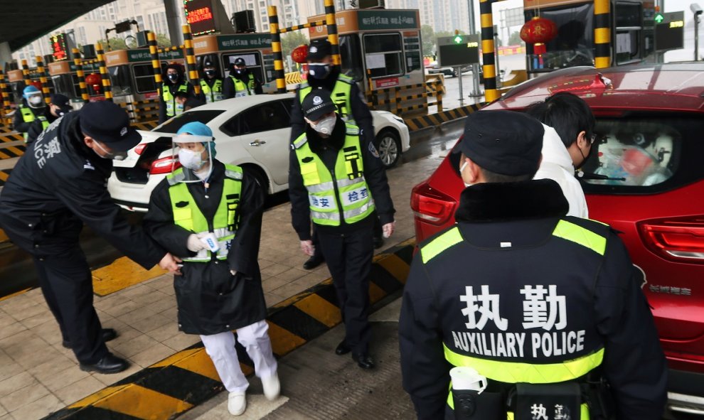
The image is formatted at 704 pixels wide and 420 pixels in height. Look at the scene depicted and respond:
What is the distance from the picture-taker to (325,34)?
13.8 m

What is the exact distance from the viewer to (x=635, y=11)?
11734mm

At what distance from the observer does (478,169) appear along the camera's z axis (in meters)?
1.54

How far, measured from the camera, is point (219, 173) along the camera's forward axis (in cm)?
304

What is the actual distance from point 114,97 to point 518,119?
20.5 metres

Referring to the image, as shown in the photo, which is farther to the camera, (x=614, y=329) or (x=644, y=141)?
(x=644, y=141)

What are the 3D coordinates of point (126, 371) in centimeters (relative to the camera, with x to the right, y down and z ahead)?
(-135, 97, 350)

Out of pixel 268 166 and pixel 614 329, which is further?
pixel 268 166

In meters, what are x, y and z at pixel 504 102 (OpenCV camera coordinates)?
(0.88, -0.62, 3.38)

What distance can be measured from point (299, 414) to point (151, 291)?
2.13 metres

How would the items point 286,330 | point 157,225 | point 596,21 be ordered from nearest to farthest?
point 157,225, point 286,330, point 596,21

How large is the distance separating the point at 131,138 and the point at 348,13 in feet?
36.5

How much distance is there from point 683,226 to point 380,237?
3.38 meters

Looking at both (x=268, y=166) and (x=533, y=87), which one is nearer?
(x=533, y=87)

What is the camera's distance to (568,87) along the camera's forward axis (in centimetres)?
323

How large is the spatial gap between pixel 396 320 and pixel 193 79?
10.2 m

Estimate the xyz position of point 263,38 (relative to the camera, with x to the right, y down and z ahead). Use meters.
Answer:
(-2.58, -5.00, 17.03)

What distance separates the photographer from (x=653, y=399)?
4.94 feet

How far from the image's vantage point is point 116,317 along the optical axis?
14.1 feet

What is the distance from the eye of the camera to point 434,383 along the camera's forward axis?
1.68 m

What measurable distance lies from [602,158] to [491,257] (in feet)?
5.29

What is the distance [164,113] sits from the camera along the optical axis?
10477 millimetres

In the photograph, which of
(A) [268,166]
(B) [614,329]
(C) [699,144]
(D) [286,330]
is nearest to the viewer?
(B) [614,329]
